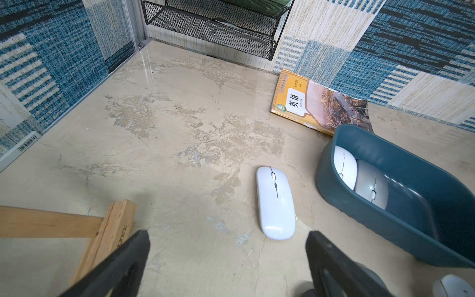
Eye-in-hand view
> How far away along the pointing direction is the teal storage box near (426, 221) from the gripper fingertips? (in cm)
The approach-axis offset between the TCP and the teal storage box near (426, 221) is 15.3 centimeters.
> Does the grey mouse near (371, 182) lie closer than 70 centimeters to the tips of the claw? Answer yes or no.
Yes
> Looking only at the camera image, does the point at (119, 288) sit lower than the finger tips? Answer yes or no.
Yes.
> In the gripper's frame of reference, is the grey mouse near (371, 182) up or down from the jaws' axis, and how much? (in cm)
In the gripper frame, the vertical correction needed to align with the grey mouse near (371, 182) is 10.9 centimeters down.
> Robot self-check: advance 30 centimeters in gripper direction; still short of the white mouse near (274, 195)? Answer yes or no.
No
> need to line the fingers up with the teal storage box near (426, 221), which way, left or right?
To bring the tool in line with the teal storage box near (426, 221), nudge it right.
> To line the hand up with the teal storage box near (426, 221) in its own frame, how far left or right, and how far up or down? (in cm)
The alignment correction needed for the teal storage box near (426, 221) in the gripper frame is 36.7 centimeters right and 17.2 centimeters down.
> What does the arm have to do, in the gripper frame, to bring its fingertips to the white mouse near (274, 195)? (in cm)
In the gripper frame, the offset from the fingertips to the white mouse near (274, 195) is 6.9 centimeters right, 9.3 centimeters down and 13.2 centimeters forward.
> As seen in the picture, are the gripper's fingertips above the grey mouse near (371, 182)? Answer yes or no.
No.
